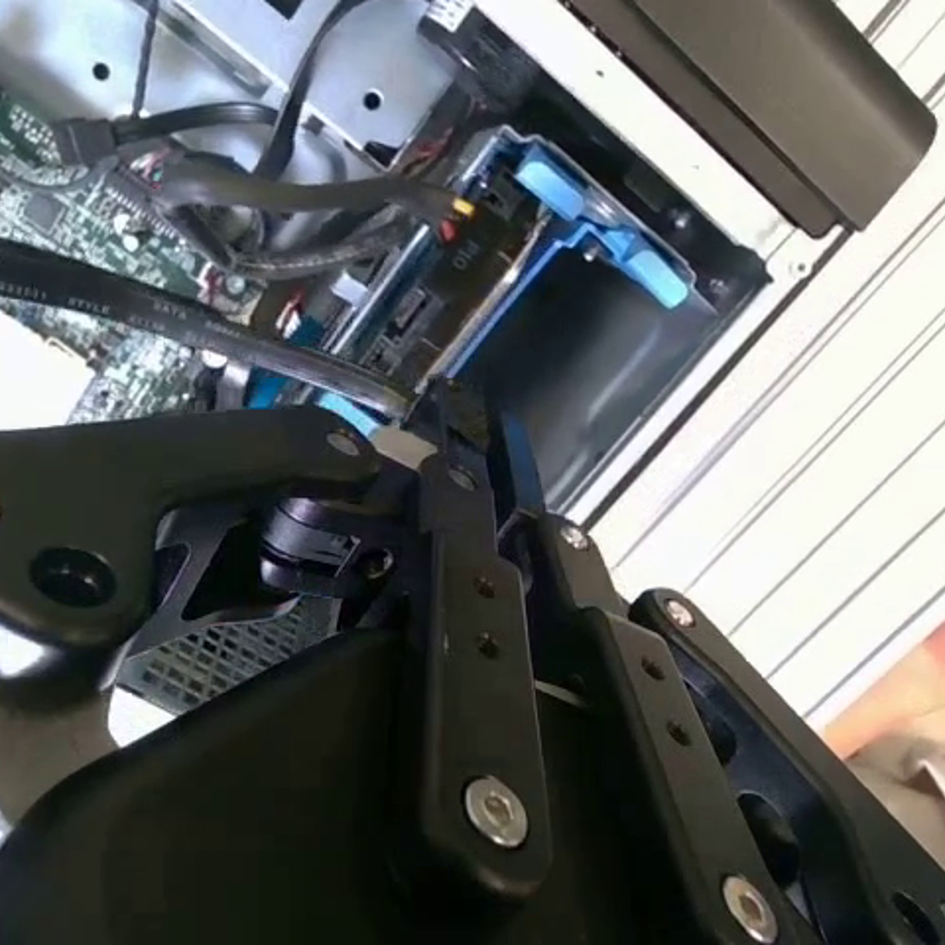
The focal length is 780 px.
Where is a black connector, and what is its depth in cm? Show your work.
Position in the image: (85, 142)
Edges: (58, 147), (112, 135)
Apparent size = √((112 − 58)² + (147 − 135)²) = 55 px
Actual size ≈ 1.8 cm
Distance from the camera = focal length × actual size ÷ apparent size = 780 × 1.8 ÷ 55 = 25.5 cm
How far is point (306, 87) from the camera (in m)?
0.21
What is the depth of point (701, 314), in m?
0.20
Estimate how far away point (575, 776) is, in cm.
8.0
